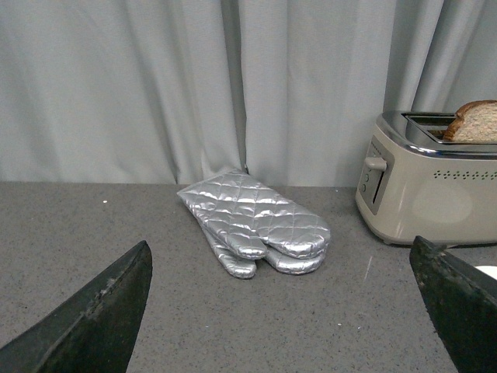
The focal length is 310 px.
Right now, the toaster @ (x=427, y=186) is seventeen inches from the gripper tips.
